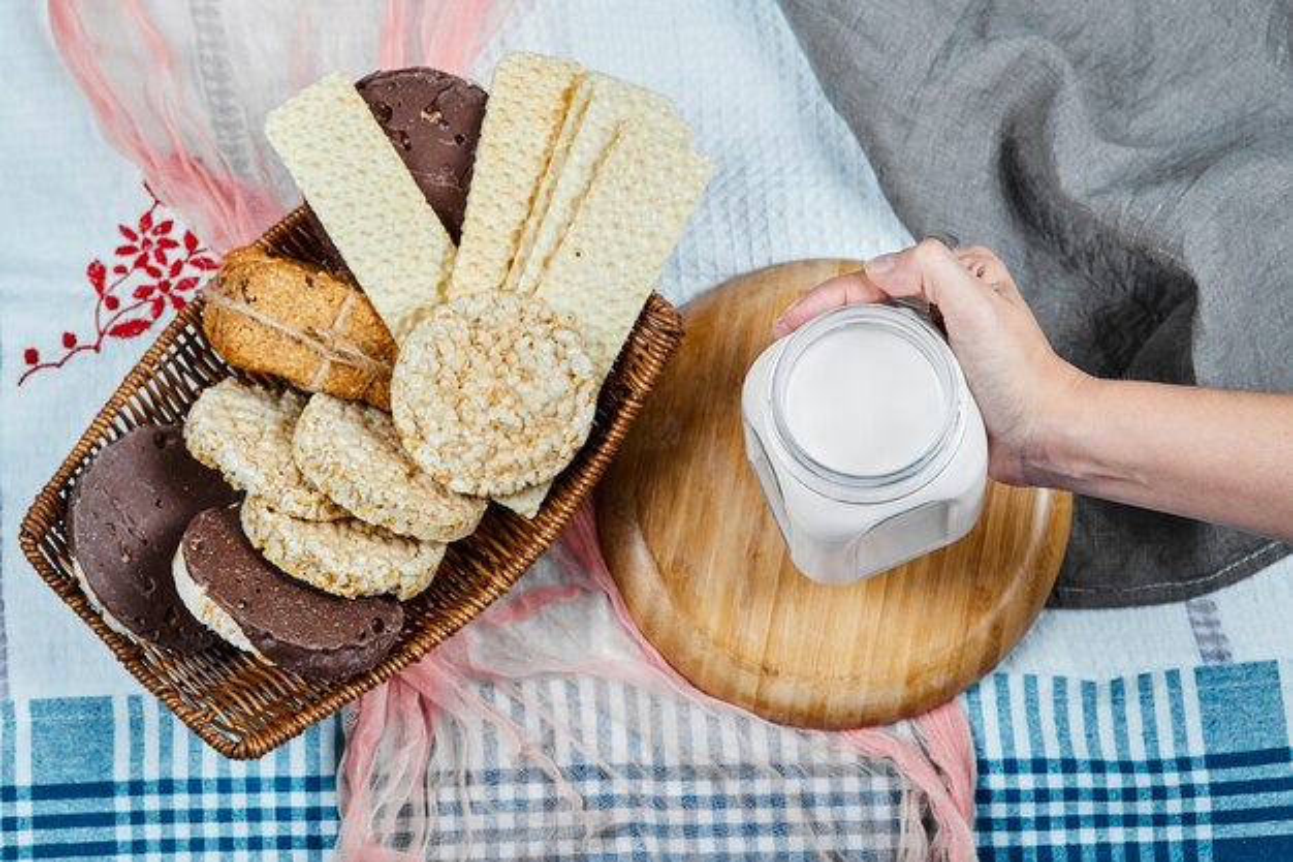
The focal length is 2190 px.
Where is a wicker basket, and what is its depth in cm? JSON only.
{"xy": [453, 600], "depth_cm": 96.4}
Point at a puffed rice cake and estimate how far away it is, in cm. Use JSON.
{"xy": [492, 393], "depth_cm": 92.4}
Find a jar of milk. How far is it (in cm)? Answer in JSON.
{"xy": [864, 441], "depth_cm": 85.9}
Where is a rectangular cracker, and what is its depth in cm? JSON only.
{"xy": [622, 244], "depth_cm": 94.4}
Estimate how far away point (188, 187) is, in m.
1.089
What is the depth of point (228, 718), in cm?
95.0
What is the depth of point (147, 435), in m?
0.957
